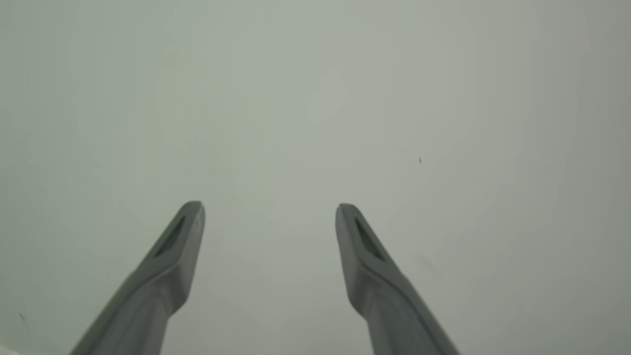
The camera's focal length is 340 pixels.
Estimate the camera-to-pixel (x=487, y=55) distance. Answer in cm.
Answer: 49.5 cm
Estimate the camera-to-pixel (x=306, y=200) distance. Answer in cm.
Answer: 56.7 cm
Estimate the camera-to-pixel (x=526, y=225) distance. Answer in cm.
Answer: 51.8 cm
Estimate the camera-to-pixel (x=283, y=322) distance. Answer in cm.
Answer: 60.8 cm
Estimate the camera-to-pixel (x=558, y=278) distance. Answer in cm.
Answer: 52.1 cm
